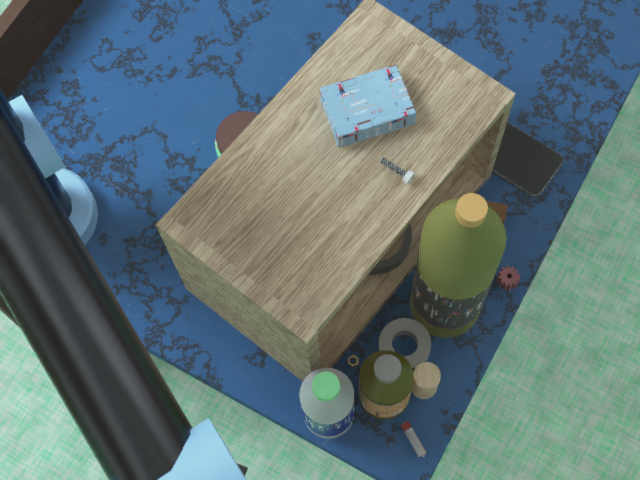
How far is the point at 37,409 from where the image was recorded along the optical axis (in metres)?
2.013

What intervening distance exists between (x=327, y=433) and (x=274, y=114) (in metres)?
0.376

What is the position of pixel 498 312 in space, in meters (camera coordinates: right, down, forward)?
(0.223, 0.091, 1.273)

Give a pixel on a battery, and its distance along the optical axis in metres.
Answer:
(413, 439), 1.208 metres

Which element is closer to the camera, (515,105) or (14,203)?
(14,203)

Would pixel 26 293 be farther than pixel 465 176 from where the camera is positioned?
No

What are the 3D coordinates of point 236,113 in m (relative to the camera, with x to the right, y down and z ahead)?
(-0.104, -0.157, 1.265)

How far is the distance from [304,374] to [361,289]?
140mm

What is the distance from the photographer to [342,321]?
1256 mm

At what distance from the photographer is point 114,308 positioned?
76.5 centimetres

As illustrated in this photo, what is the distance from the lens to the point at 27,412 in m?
2.012

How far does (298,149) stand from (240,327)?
0.252 metres

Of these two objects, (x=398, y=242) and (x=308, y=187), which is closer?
(x=308, y=187)

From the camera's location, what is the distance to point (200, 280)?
3.856 ft

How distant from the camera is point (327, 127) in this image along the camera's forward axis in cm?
112.9

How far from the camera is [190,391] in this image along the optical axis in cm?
201.7

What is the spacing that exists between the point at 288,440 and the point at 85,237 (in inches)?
32.01

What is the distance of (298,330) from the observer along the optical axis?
1.045 meters

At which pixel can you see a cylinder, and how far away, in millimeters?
[425,380], 1187 millimeters
